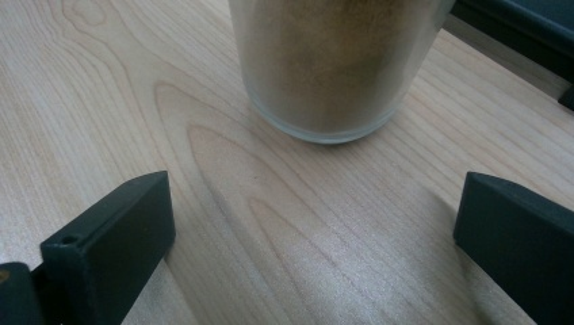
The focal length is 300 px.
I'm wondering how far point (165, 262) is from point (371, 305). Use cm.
7.5 cm

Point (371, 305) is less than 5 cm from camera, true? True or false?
false

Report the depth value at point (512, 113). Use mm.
138 mm

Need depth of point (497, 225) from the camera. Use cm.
7.4 cm

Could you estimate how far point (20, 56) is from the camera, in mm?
159 mm

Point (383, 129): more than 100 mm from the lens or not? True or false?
true

